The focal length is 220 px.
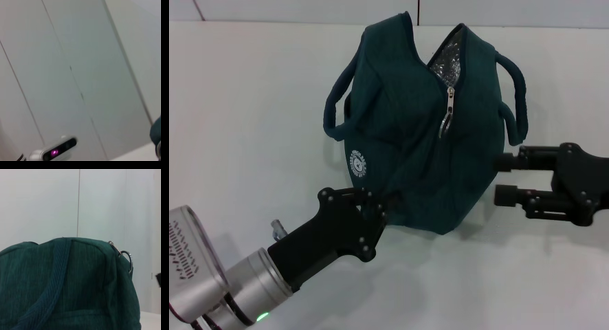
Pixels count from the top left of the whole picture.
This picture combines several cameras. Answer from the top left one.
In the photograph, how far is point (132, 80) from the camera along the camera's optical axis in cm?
153.4

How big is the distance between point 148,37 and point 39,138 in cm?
103.9

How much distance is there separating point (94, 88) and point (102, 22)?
46.5 cm

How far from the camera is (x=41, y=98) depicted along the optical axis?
1.57 meters

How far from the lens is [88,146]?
156.6cm

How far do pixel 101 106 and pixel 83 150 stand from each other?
0.35m

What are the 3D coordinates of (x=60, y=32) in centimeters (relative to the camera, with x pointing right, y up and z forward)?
(-14.3, 33.8, 154.1)

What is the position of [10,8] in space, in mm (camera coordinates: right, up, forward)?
(-480, 499, 1542)

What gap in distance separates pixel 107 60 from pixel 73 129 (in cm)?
55.5

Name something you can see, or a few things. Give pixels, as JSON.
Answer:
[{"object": "purple light", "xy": [52, 154]}]

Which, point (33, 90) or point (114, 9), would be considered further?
point (33, 90)

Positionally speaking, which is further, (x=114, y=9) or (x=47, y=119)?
(x=47, y=119)

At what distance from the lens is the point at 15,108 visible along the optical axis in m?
1.58

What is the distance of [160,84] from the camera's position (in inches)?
44.42

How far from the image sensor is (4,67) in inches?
61.68

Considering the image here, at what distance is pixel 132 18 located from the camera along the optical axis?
1109 mm

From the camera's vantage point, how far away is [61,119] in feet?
5.14
